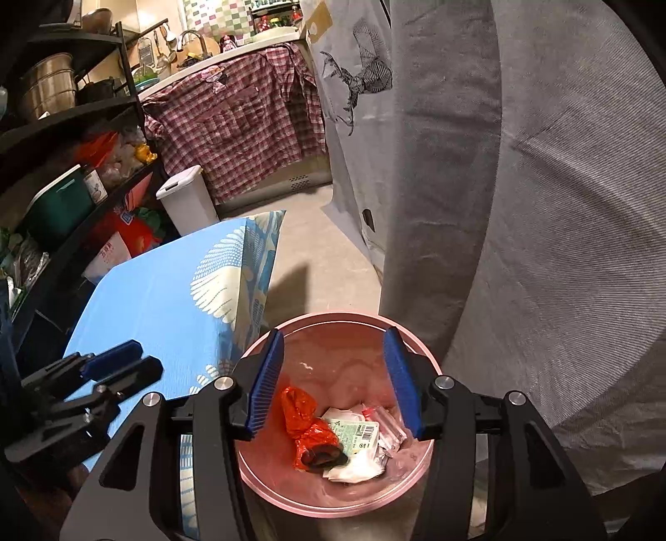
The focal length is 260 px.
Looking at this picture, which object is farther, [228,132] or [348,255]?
[228,132]

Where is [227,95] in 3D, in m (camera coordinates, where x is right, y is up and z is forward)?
(-0.471, 0.793, 0.872)

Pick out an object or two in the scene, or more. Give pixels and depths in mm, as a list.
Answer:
- black strap (324, 454): 312 mm
- pink bin (267, 487): 187 mm

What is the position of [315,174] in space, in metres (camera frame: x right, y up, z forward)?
(-0.092, 0.521, 1.285)

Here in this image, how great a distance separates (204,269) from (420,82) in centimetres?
41.6

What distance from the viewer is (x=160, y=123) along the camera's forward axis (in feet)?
2.730

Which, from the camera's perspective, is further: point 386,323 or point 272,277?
point 272,277

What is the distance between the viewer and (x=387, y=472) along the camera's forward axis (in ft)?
1.036

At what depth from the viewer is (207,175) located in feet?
3.518

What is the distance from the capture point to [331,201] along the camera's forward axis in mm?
1151

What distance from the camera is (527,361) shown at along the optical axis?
0.535ft

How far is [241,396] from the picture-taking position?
0.073 metres

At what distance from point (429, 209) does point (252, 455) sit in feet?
1.124

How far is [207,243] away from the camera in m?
0.470

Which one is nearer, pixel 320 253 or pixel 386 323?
pixel 386 323

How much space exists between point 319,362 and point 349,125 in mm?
429

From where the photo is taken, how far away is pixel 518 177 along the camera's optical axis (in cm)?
14.6

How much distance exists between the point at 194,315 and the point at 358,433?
1.045ft
